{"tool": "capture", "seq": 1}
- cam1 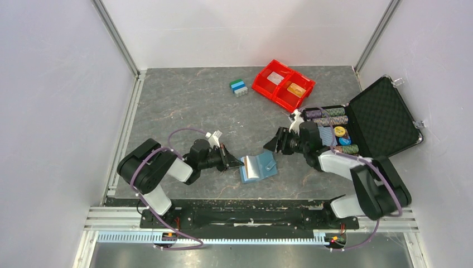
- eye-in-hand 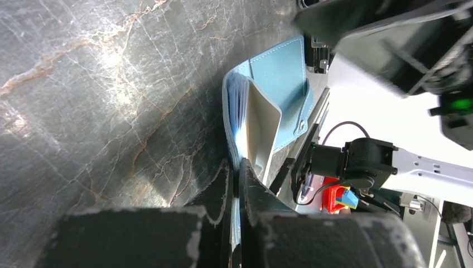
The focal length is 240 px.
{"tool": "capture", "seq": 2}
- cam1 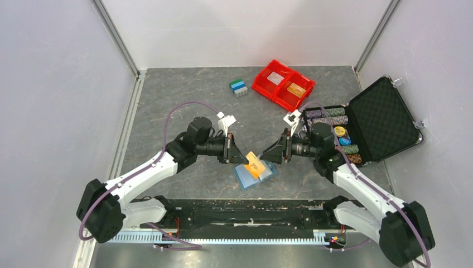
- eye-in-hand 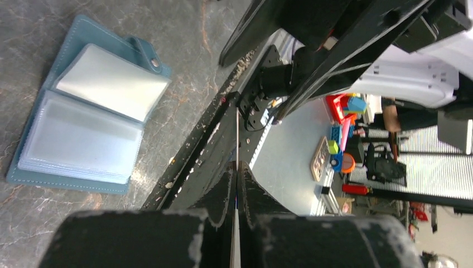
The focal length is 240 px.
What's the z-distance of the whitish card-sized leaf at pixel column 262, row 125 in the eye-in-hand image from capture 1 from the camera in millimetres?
168 mm
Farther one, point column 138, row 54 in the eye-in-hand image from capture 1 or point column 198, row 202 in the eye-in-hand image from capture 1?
point column 138, row 54 in the eye-in-hand image from capture 1
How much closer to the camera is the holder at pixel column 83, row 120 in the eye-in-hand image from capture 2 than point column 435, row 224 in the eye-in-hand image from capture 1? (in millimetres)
687 mm
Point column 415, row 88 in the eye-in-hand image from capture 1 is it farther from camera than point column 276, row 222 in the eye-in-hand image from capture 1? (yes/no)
yes
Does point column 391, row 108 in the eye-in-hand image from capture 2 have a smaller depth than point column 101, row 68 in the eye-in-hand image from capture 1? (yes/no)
no
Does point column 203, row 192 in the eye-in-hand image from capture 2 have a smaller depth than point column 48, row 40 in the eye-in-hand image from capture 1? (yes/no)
no
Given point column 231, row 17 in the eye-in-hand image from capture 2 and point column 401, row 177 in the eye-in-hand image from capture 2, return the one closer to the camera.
point column 231, row 17 in the eye-in-hand image from capture 2
